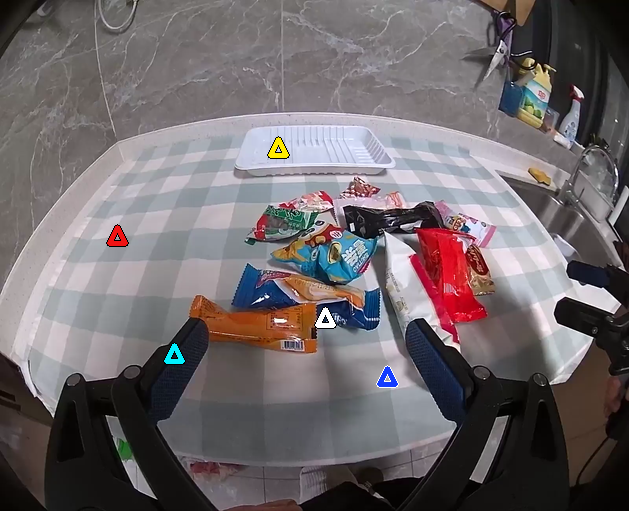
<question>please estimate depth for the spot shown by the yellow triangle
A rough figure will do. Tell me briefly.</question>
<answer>48 centimetres from the camera.</answer>
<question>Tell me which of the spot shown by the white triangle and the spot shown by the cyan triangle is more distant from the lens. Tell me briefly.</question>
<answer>the spot shown by the white triangle</answer>
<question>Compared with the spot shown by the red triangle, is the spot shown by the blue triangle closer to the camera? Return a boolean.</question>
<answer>true</answer>
